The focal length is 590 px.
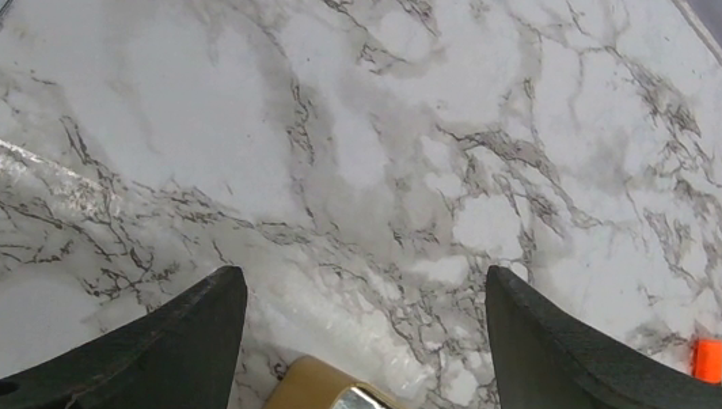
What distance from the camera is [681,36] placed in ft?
1.513

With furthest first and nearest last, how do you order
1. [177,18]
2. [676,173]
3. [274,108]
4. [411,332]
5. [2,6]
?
[676,173] > [411,332] > [274,108] > [177,18] > [2,6]

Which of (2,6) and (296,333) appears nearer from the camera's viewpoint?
(2,6)

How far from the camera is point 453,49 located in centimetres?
34.5

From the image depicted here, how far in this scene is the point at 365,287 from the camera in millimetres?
315

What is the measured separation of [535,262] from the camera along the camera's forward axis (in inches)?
14.86

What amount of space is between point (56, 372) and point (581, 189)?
0.373 meters

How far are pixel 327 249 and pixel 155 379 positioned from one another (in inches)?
8.40

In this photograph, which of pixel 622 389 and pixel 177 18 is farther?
pixel 177 18

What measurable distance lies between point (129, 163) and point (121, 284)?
0.170ft

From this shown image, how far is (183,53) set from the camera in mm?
268

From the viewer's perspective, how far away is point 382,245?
320 millimetres

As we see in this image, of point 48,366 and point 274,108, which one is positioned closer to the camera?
point 48,366

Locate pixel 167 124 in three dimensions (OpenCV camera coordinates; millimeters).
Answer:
(-85, -35, 265)

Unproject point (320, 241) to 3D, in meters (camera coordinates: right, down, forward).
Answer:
(-0.020, 0.019, 0.302)

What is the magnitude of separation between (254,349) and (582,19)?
30.8 centimetres

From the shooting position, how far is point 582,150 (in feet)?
1.315

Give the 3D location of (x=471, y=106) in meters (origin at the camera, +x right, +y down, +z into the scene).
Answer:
(0.067, -0.059, 0.351)

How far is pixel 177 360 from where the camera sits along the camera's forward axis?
10.1 cm

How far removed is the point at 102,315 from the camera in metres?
0.252

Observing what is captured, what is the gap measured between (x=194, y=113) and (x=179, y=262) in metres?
0.068

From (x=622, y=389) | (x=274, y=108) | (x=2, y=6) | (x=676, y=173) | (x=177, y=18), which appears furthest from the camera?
(x=676, y=173)

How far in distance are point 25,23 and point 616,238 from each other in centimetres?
37.9
